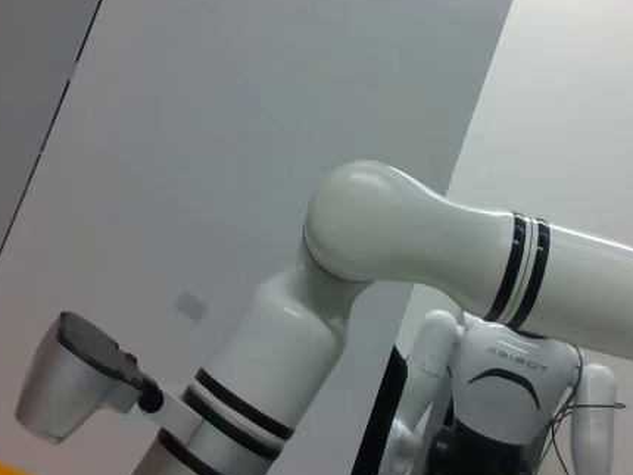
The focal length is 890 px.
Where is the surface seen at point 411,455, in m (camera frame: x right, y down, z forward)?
(0.246, 0.568, 2.385)

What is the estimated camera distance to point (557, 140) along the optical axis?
8.894 ft

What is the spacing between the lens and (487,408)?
94.58 inches

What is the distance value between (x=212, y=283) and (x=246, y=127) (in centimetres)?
16.3

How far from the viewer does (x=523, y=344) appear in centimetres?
240.0

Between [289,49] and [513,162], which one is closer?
[289,49]

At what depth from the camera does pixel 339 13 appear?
91.7 cm

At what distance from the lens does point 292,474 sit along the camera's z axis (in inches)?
34.56

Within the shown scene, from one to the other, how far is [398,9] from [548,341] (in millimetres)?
1676

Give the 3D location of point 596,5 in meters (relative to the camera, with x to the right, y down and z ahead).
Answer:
(0.846, -0.706, 2.752)

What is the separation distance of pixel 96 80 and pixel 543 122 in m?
2.030

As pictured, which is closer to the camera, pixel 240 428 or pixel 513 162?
pixel 240 428

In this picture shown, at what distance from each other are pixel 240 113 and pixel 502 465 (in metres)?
1.814

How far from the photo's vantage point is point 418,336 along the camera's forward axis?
2.484 meters

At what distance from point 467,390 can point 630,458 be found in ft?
2.111

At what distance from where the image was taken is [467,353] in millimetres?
2416

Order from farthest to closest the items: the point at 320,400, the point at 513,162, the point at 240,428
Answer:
the point at 513,162
the point at 320,400
the point at 240,428

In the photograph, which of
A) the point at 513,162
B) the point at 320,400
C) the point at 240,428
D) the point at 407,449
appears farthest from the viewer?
the point at 513,162

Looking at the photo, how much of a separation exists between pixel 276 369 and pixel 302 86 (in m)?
0.413

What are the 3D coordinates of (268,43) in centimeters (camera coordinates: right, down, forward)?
(-4.9, -20.0, 91.5)

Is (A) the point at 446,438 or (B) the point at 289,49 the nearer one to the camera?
(B) the point at 289,49

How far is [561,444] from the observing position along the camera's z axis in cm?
262.8

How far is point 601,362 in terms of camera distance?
9.018 ft
